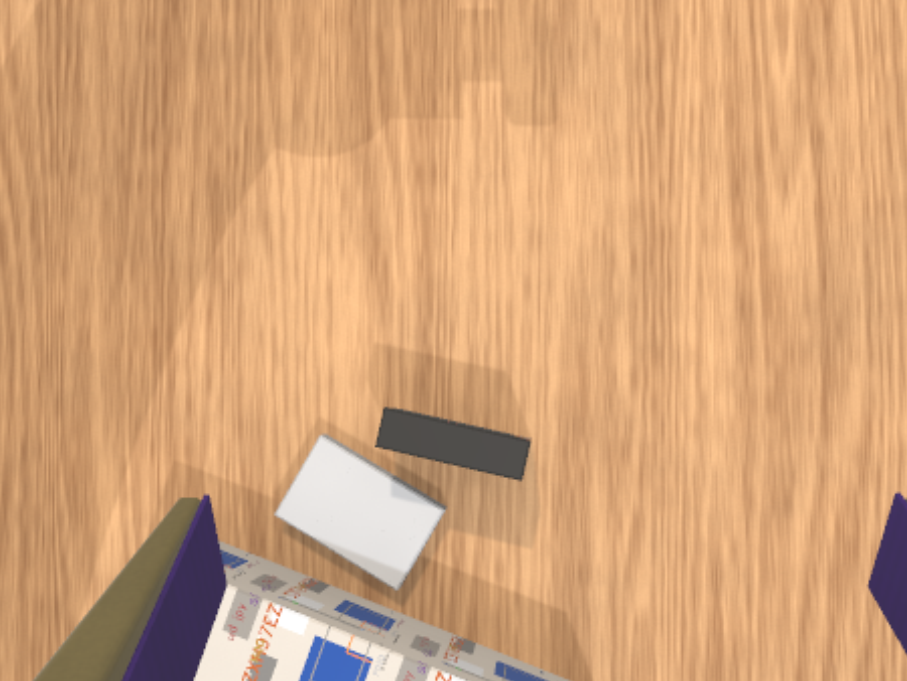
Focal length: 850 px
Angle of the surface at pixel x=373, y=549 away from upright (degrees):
90°
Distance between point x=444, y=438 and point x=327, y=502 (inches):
2 inches
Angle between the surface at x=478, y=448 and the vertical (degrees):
90°
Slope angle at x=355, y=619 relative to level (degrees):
90°
